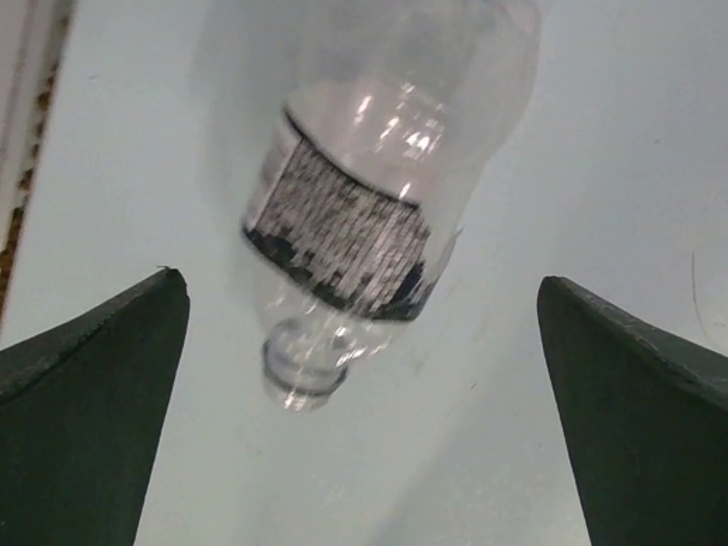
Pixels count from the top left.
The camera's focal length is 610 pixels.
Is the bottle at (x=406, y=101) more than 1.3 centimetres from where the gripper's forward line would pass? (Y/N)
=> Y
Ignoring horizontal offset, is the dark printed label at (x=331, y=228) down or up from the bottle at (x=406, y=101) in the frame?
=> down
